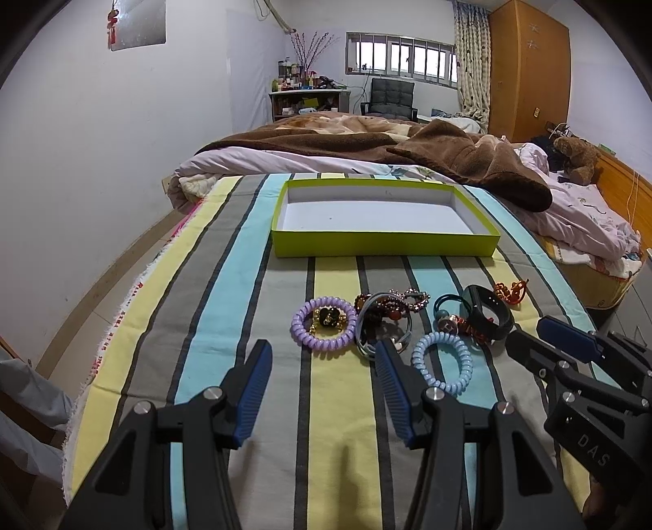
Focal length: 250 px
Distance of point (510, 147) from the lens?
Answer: about 52.5 centimeters
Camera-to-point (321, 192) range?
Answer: about 37.0 centimeters
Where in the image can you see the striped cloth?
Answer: (195, 310)
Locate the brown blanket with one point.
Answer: (448, 154)
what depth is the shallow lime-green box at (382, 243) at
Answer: about 26.1 centimeters
